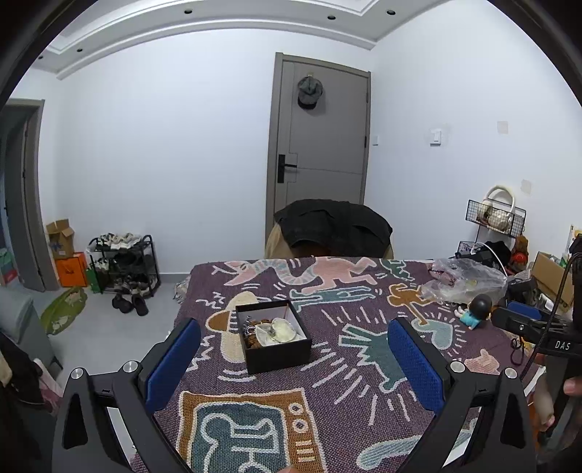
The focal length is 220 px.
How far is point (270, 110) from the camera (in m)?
1.514
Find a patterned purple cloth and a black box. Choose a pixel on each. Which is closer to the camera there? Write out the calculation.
Patterned purple cloth: at (344, 411), depth ~ 25.3 cm
Black box: at (291, 353), depth ~ 32.0 cm
Depths: 25.3 < 32.0
Answer: patterned purple cloth
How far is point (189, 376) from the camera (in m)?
0.287
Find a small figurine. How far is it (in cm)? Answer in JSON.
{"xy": [479, 307], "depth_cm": 37.5}
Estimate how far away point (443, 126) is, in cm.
92.0
